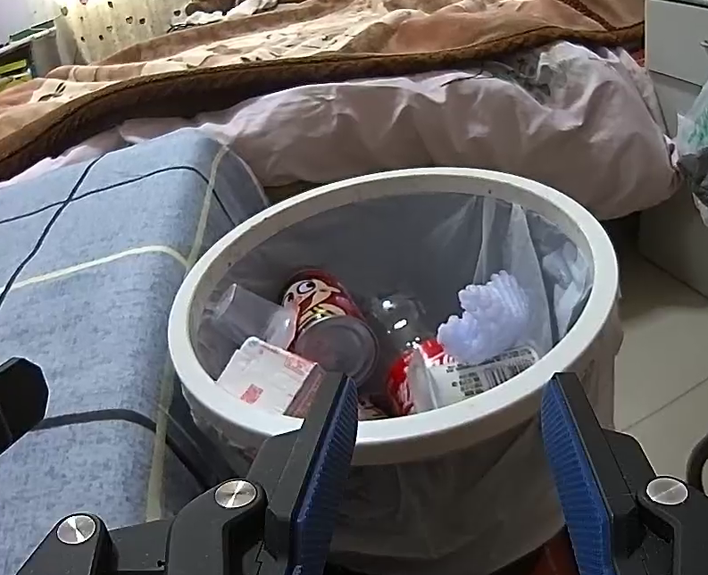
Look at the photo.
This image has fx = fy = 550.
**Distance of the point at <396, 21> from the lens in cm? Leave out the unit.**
102

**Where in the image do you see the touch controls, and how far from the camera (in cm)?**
not visible

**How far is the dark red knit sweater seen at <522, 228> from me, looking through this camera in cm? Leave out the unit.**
can't see any dark red knit sweater

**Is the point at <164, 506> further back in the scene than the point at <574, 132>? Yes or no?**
no

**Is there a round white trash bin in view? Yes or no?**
yes

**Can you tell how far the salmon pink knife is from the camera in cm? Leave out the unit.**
not in the image

